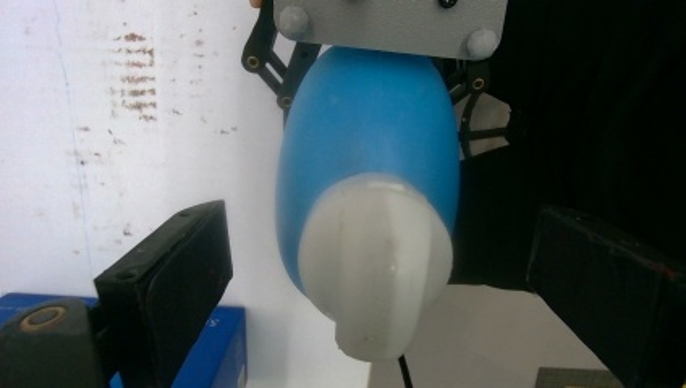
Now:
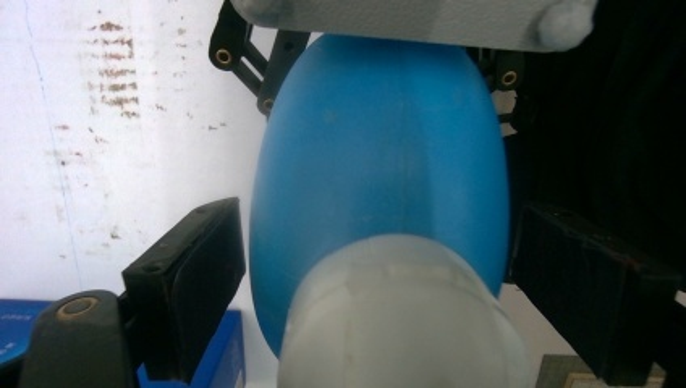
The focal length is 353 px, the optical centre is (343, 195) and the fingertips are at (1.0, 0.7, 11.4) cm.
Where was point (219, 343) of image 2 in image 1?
[222, 338]
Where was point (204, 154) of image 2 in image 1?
[215, 156]
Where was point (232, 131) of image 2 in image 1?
[242, 135]
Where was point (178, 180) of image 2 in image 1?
[190, 180]
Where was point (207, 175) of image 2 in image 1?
[218, 176]
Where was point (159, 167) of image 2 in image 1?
[172, 168]
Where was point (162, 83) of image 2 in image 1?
[179, 89]
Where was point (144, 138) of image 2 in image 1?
[160, 140]
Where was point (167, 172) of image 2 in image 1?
[179, 172]
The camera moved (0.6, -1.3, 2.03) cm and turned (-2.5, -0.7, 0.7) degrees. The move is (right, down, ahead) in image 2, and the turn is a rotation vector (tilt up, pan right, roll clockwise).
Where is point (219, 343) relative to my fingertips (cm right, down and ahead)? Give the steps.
Match in image 1: (222, 338)
Lens distortion: small
Corrected for the turn = (222, 338) rotated by (2.5, 0.7, -0.7) degrees = (230, 321)
Parallax in y = 321 - 343 = -22 px
Pixels from centre = 321 - 195 = 126 px
Depth = (focal length · move down - pixels from centre · move ahead) / parallax = (353 · (-1.3) - 126 · 2.03) / (-22) = (-458.9 - 255.78) / (-22) = -714.68 / (-22) = 32.5 cm
Right of the camera ≈ -11.5 cm
Down from the camera ≈ 13.8 cm
From the fingertips = (right, down, depth) - fingertips = (-11.5, 13.8, 32.5) - (1.0, 0.7, 11.4) = (-12.5, 13.1, 21.1) cm
Would the fingertips close on that exact spot? no
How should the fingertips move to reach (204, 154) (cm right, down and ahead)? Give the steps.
Match in image 1: (215, 156)
Lens distortion: small
Corrected for the turn = (215, 156) rotated by (2.5, 0.7, -0.7) degrees = (219, 142)
Parallax in x = 219 - 204 = 15 px
Pixels from centre = 219 - 343 = -124 px
Depth = (focal length · move right - pixels from centre · move ahead) / parallax = (353 · 0.6 - (-124) · 2.03) / 15 = (211.8 - (-251.72)) / 15 = 463.52 / 15 = 30.9 cm
Right of the camera = (x - centre x) · depth / focal length = (204 - 343) · 30.9 / 353 = -12.2 cm
Down from the camera = (y - centre y) · depth / focal length = (154 - 195) · 30.9 / 353 = -3.6 cm
From the fingertips = (right, down, depth) - fingertips = (-12.2, -3.6, 30.9) - (1.0, 0.7, 11.4) = (-13.2, -4.3, 19.5) cm
Would the fingertips close on that exact spot? no
